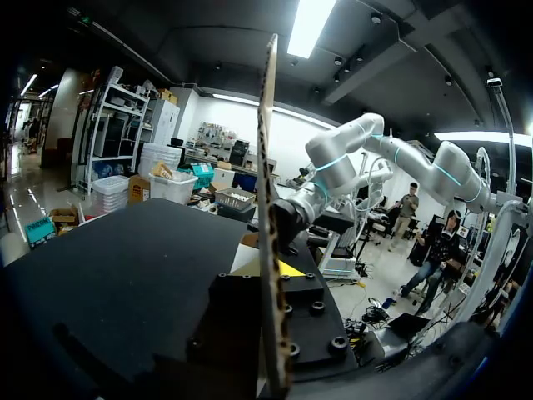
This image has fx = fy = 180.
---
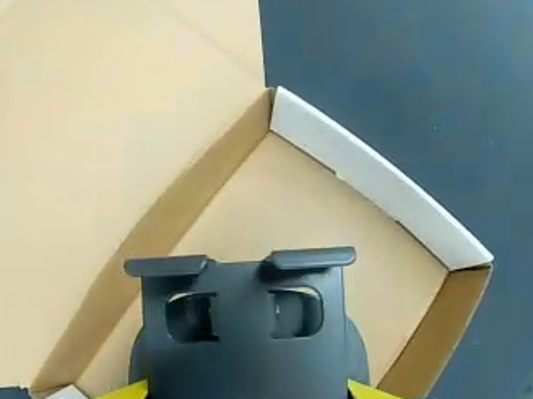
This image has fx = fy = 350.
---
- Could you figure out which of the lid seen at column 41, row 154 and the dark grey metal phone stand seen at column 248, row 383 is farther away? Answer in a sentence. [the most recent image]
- Seen from the camera, of the lid seen at column 41, row 154 and the dark grey metal phone stand seen at column 248, row 383 the further one is the lid.
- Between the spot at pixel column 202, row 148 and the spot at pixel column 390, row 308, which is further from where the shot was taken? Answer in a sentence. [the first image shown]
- Of the spot at pixel column 390, row 308 and the spot at pixel column 202, row 148, the one farther from the camera is the spot at pixel column 202, row 148.
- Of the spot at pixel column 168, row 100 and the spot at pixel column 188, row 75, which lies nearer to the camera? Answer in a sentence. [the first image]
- Between the spot at pixel column 168, row 100 and the spot at pixel column 188, row 75, the lens is nearest to the spot at pixel column 168, row 100.
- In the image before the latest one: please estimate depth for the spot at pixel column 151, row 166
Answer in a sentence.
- The image puts the spot at pixel column 151, row 166 at a depth of 5.1 feet.
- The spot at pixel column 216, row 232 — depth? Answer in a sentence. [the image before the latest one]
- The range from the camera to the spot at pixel column 216, row 232 is 1.8 feet.
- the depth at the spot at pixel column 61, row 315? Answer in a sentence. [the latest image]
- From where the picture was taken, the spot at pixel column 61, row 315 is about 0.4 feet away.
